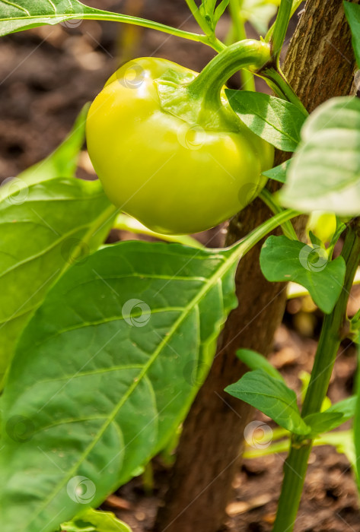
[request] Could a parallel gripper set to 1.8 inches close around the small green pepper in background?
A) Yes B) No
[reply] B
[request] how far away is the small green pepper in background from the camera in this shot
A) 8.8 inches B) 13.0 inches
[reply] B
